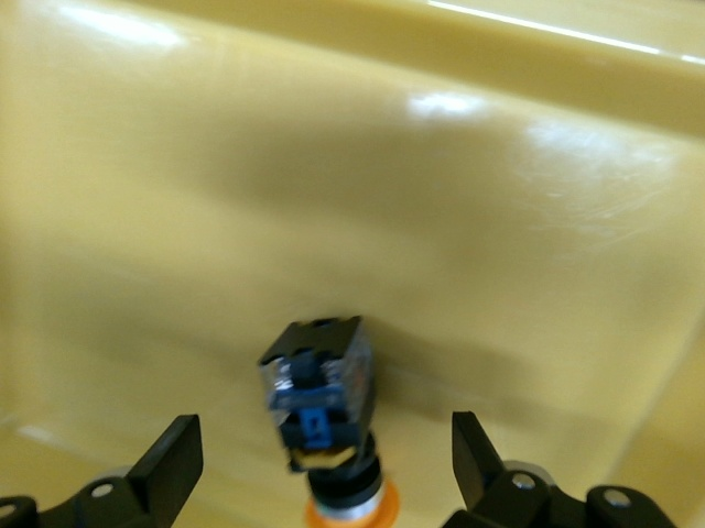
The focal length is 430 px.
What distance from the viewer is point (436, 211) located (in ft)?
0.48

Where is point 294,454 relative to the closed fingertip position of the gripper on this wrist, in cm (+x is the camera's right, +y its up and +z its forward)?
(-1.0, -0.4, -2.0)

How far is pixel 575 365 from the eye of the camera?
151 millimetres

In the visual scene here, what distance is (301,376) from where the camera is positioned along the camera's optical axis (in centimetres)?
13.8

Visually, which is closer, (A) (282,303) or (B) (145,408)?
(A) (282,303)

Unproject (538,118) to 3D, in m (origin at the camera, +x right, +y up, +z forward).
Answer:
(0.056, 0.045, 0.130)

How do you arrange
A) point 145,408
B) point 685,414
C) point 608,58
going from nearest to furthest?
point 608,58
point 685,414
point 145,408

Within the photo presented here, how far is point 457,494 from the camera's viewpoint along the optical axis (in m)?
0.18

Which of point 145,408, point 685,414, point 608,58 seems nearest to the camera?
point 608,58

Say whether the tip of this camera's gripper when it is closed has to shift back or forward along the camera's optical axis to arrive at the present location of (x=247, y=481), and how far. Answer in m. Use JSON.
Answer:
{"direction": "forward", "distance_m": 0.038}

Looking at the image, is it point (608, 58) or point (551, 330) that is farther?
point (551, 330)

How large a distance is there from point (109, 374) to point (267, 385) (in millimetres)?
105

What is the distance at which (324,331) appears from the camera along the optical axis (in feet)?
0.50

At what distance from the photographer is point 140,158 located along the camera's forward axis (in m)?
0.16

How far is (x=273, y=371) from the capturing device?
0.461 ft

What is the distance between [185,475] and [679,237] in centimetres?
17.3

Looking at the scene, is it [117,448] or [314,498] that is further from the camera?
[117,448]

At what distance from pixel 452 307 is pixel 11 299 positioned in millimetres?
204

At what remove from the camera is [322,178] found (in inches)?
5.95

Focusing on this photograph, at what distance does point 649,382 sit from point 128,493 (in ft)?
0.54

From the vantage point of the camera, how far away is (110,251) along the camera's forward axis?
0.591 ft

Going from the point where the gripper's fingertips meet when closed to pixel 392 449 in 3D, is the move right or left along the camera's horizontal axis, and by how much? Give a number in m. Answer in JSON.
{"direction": "right", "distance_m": 0.027}

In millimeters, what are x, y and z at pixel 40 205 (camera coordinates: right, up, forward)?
(-135, 26, 181)

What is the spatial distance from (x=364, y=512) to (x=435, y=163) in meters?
0.13

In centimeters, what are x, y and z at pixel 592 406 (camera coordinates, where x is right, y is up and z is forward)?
(8.7, -5.1, 15.4)

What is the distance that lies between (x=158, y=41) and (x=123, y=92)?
24 millimetres

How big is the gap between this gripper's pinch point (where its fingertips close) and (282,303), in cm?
4.9
